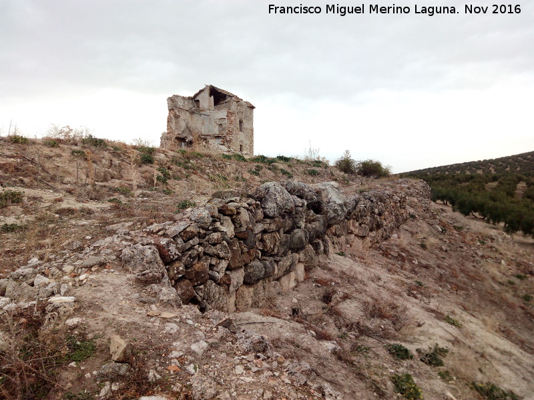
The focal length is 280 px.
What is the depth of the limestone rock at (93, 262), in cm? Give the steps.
Edge pixels: (81, 264), (105, 258)
True size ≈ 31.7 cm
Size in the image = √((105 − 81)² + (264 − 258)²) = 25 px
Distance = focal length × true size ÷ size in the image = 280 × 31.7 ÷ 25 = 355.0 cm
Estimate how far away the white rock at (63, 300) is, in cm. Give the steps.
Edge pixels: (47, 300), (75, 300)
True size ≈ 28.2 cm
Size in the image = 75 − 47 = 28 px
Distance = focal length × true size ÷ size in the image = 280 × 28.2 ÷ 28 = 282.0 cm
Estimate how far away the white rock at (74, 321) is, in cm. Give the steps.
Edge pixels: (64, 324), (82, 319)
True size ≈ 16.9 cm
Size in the image = √((82 − 64)² + (324 − 319)²) = 19 px
Distance = focal length × true size ÷ size in the image = 280 × 16.9 ÷ 19 = 249.1 cm
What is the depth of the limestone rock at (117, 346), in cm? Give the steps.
Edge pixels: (118, 335), (118, 361)
True size ≈ 21.9 cm
Size in the image = 361 − 335 = 26 px
Distance = focal length × true size ÷ size in the image = 280 × 21.9 ÷ 26 = 235.8 cm
